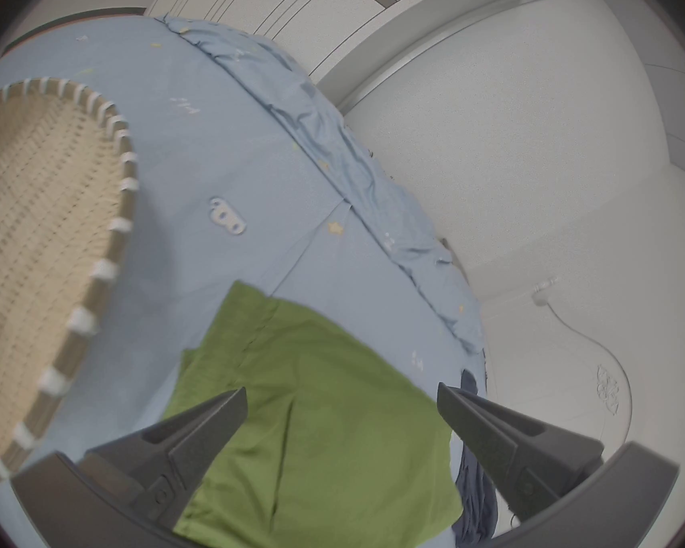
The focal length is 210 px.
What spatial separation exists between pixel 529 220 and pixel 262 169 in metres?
1.797

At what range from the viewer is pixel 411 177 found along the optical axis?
4.336 feet

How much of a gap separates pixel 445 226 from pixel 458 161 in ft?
1.571

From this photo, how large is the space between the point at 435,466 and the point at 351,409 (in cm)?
24.3

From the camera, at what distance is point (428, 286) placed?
557 millimetres

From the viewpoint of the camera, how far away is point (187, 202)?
0.584 ft

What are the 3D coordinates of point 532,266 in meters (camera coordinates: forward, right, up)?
(1.128, 1.307, 0.071)

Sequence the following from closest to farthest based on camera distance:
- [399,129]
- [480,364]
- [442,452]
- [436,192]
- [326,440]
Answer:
[326,440], [442,452], [480,364], [399,129], [436,192]

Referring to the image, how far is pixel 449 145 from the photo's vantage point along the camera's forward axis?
1131 mm

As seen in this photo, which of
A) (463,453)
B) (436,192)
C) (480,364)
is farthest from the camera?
(436,192)

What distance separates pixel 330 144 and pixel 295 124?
9.2 cm

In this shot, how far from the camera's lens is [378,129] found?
119.6cm

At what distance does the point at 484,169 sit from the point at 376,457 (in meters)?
1.605

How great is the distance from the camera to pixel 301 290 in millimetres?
245

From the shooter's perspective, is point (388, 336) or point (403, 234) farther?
point (403, 234)

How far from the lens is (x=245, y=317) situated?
0.122 m

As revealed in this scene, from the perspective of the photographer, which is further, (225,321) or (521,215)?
(521,215)

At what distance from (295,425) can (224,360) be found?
8.3 centimetres

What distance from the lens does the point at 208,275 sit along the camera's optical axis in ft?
0.551

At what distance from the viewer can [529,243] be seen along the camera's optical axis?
128.5 cm

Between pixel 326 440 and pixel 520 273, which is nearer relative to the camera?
pixel 326 440

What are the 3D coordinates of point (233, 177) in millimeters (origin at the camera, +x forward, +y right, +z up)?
(239, -140, 127)

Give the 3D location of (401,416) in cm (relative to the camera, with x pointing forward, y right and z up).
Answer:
(24.3, 8.2, -19.4)
